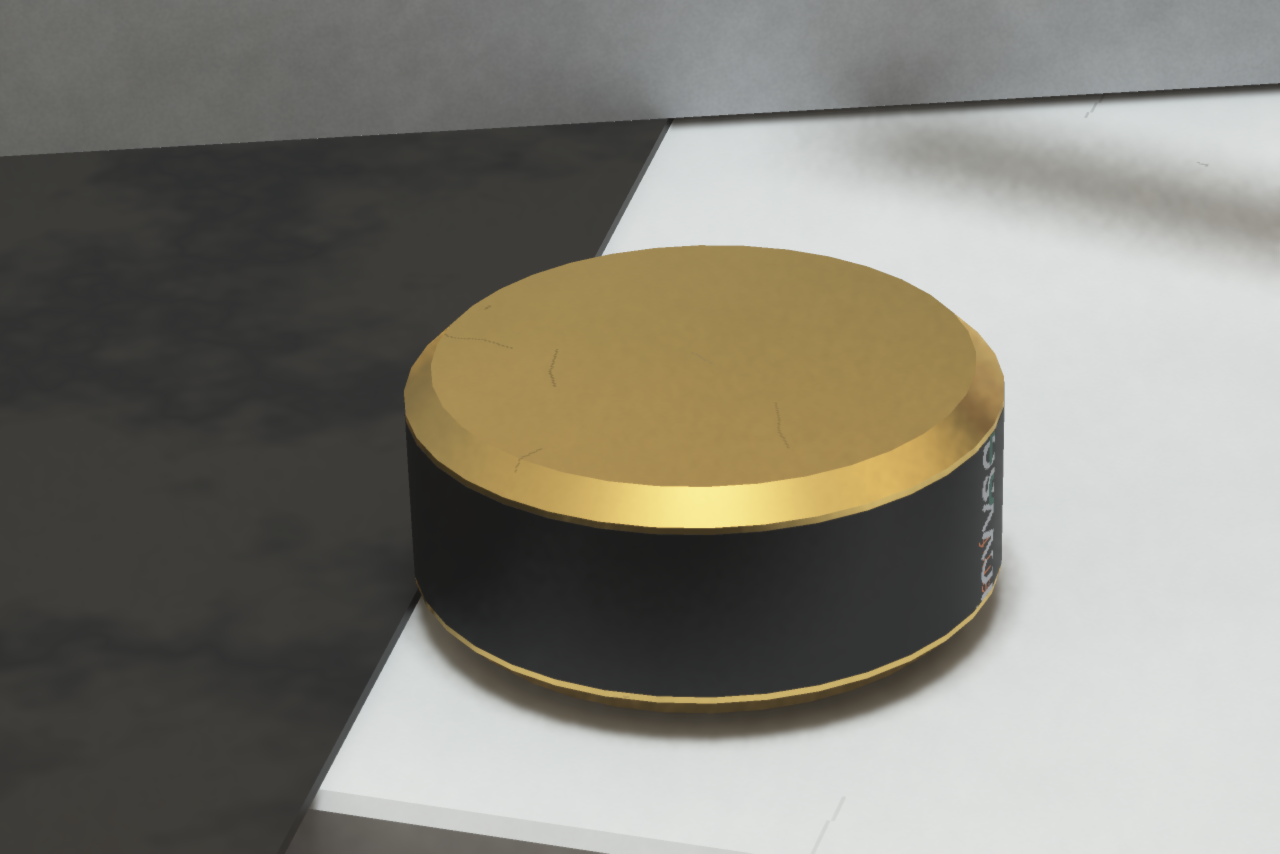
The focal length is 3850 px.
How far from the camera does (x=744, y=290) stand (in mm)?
563

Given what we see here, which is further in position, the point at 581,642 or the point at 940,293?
the point at 940,293

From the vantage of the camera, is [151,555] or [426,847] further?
[151,555]

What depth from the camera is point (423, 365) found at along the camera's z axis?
54.7 cm

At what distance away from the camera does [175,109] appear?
2.308 feet

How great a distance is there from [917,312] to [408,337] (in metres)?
0.11

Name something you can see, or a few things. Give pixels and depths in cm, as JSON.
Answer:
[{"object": "can", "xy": [706, 477], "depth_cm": 51.1}]

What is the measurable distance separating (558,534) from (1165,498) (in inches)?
4.42

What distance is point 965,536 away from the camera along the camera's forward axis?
1.737ft

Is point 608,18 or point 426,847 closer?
point 426,847

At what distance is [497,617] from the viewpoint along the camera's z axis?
20.73 inches

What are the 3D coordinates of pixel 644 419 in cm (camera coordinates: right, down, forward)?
(0.1, -0.1, 52.7)

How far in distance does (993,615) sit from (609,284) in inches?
2.94

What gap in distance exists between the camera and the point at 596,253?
2.164 feet

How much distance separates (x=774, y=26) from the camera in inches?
27.78

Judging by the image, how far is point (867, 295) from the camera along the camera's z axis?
0.56 m

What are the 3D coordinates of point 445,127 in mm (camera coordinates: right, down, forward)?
(-36, -55, 709)

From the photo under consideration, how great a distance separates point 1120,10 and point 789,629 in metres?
0.23
